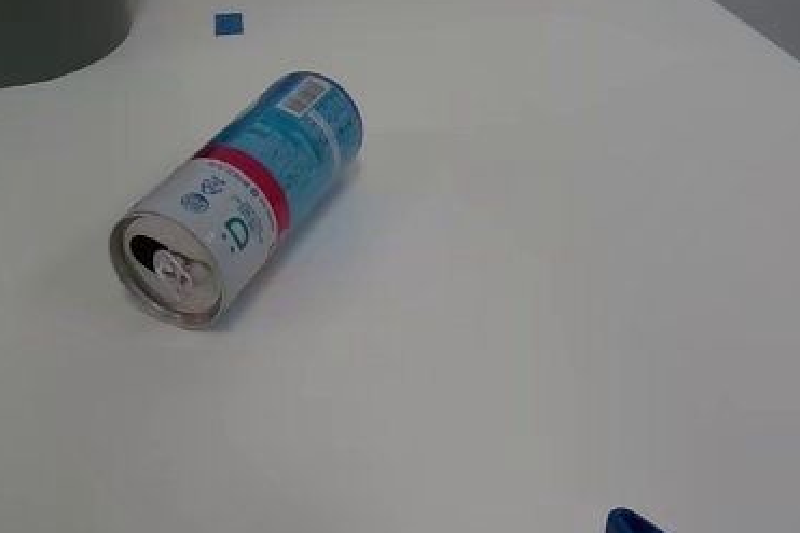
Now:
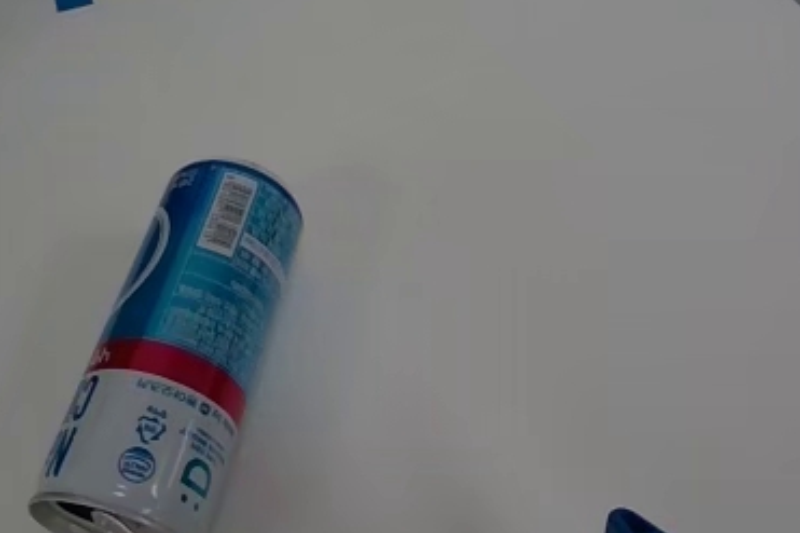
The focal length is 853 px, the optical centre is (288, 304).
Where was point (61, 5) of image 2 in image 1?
[219, 32]
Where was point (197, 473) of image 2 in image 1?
[238, 228]
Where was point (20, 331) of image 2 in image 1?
[133, 192]
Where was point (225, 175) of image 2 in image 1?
[307, 77]
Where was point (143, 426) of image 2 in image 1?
[206, 184]
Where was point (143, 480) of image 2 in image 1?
[197, 212]
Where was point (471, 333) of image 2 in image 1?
[484, 231]
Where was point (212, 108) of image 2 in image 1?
hidden
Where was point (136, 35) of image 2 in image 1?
[271, 51]
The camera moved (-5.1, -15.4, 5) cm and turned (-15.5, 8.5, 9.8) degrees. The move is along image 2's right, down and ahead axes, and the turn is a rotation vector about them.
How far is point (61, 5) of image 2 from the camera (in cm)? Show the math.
Match in image 1: (219, 32)
Lens distortion: small
With the camera's turn undone = (219, 32) rotated by (15.5, -8.5, -9.8) degrees = (-6, -235)
Parallax in y = -235 − 5 = -240 px
Pixels from centre = -235 − 304 = -539 px
Depth = (focal length × move down − pixels from centre × move ahead) ÷ parallax = (853 × (-15.4) − (-539) × 5) ÷ (-240) = (-13136.2 − (-2695)) ÷ (-240) = -10441.2 ÷ (-240) = 43.5 cm
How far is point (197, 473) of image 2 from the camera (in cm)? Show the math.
Match in image 1: (238, 228)
Lens distortion: small
With the camera's turn undone = (238, 228) rotated by (15.5, -8.5, -9.8) degrees = (67, 2)
Parallax in y = 2 − 473 = -471 px
Pixels from centre = 2 − 304 = -302 px
Depth = (focal length × move down − pixels from centre × move ahead) ÷ parallax = (853 × (-15.4) − (-302) × 5) ÷ (-471) = (-13136.2 − (-1510)) ÷ (-471) = -11626.2 ÷ (-471) = 24.7 cm
